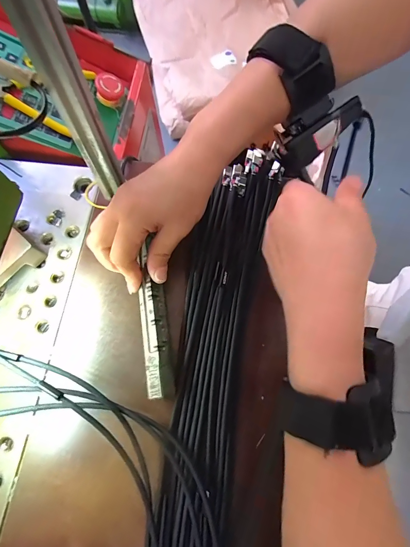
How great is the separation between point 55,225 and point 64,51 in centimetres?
16.2

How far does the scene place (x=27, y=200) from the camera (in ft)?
1.03

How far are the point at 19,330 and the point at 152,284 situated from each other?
0.13m

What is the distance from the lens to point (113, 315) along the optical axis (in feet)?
0.90

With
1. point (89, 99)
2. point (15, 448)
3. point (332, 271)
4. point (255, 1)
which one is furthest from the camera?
point (255, 1)

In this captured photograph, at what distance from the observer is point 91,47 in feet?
1.38

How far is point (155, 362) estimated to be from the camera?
0.24 metres

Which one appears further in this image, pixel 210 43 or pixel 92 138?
pixel 210 43

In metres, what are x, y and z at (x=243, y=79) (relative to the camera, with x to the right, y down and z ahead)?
(0.028, -0.138, 0.212)

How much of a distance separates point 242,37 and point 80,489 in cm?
177.2

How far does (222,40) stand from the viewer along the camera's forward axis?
1.42 meters

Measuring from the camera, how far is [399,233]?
19.74 inches

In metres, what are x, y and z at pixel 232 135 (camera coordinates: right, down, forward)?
(0.021, -0.105, 0.227)

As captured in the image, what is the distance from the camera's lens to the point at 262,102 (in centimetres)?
21.7

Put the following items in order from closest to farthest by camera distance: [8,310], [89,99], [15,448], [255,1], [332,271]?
1. [332,271]
2. [89,99]
3. [15,448]
4. [8,310]
5. [255,1]

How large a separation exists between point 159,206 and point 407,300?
284 millimetres

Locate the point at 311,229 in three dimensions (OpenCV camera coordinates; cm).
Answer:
(6.2, -2.5, 17.3)

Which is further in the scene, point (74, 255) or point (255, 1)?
point (255, 1)

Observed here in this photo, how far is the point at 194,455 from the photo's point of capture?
8.95 inches

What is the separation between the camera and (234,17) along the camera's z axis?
4.513ft

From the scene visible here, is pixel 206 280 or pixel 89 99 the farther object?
pixel 206 280

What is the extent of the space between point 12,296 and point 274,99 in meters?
0.28

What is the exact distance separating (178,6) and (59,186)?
1591mm
